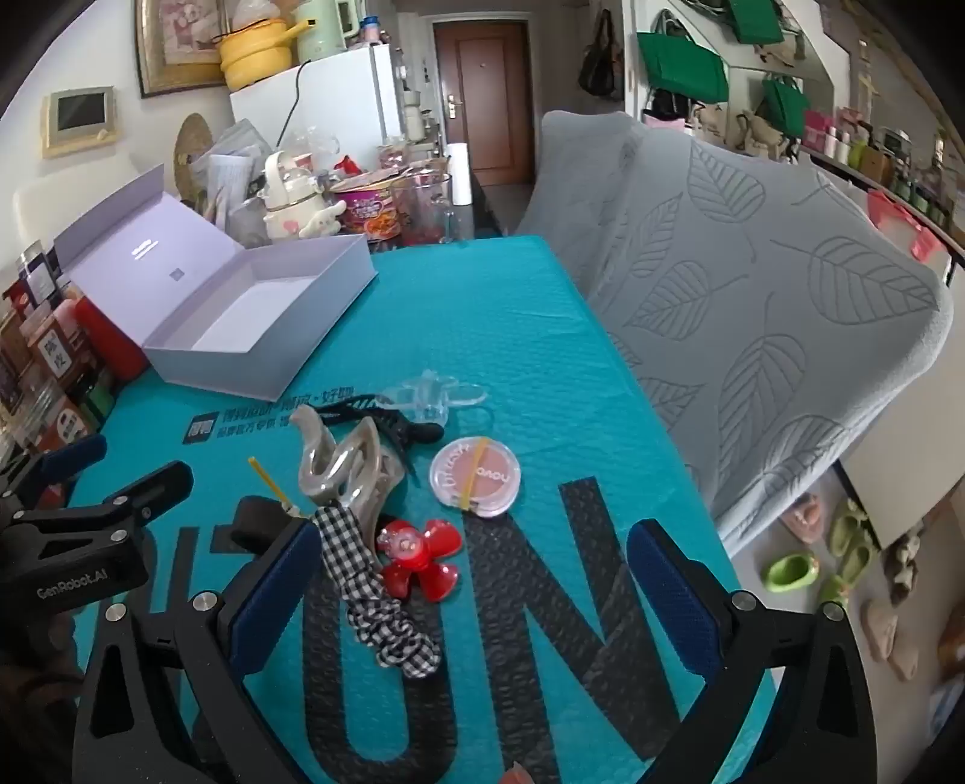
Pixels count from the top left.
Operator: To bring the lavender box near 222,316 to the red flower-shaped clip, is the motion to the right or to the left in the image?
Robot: right
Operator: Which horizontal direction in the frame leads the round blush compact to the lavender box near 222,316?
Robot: left
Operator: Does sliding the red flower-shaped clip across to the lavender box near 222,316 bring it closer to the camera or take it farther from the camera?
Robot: farther
